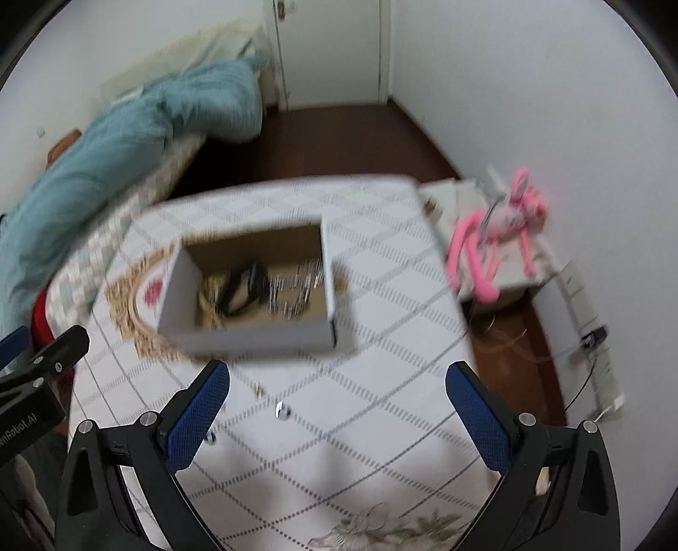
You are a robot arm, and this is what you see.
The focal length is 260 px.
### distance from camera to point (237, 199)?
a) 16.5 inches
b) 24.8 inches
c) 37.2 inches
a)

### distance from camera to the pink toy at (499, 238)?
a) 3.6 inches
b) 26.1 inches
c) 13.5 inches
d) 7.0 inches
b)

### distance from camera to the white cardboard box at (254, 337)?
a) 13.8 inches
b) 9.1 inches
b)

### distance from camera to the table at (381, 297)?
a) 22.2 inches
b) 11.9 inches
b)

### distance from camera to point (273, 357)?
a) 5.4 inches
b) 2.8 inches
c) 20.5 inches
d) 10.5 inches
d)

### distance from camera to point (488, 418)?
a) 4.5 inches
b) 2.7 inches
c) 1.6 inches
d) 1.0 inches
b)

